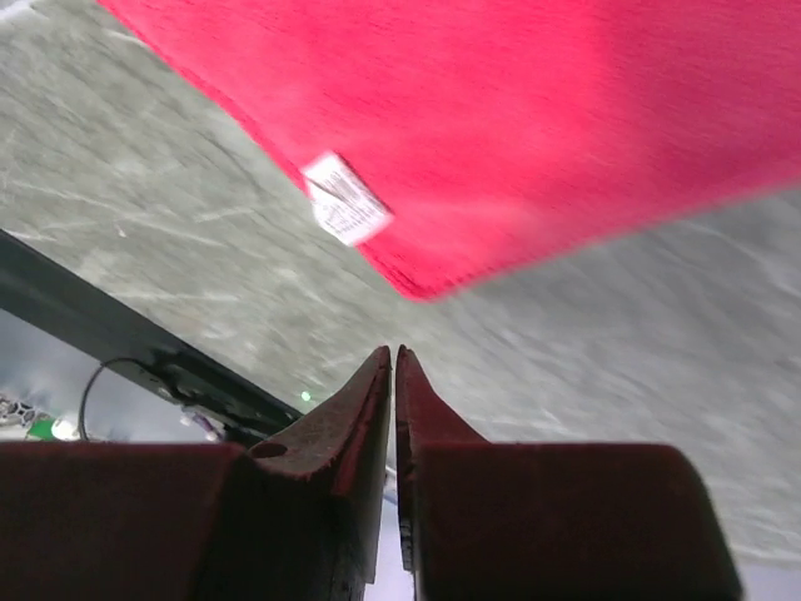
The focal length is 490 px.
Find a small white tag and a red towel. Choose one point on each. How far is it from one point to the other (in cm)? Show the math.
Small white tag: pixel (348, 212), depth ≈ 15.4 cm
Red towel: pixel (521, 130), depth ≈ 11.5 cm
Gap across the image ≈ 4.7 cm
Depth gap = 15.4 - 11.5 = 3.9 cm
Distance = √(gap across the image² + depth gap²) = √(4.7² + 3.9²) = 6.1 cm
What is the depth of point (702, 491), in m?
0.033
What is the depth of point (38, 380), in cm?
48.5
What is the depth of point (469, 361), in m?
0.214
